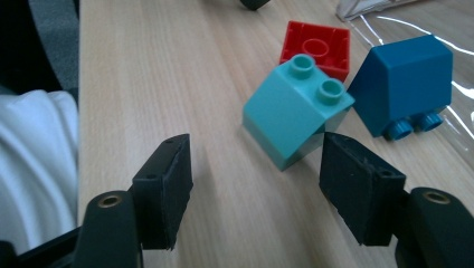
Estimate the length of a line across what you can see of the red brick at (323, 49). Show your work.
Actual size ≈ 3.2 cm
Opposite edges: (284, 40), (349, 56)
Size in the image = √((349 - 284)² + (56 - 40)²) = 67 px
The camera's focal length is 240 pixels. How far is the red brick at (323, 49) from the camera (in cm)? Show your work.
Depth = focal length × actual size / size in the image = 240 × 3.2 / 67 = 11.5 cm
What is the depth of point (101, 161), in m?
0.11
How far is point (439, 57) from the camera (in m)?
0.10
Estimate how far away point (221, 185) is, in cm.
10.6
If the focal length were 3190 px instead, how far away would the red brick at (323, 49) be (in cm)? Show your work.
Depth = focal length × actual size / size in the image = 3190 × 3.2 / 67 = 152.4 cm
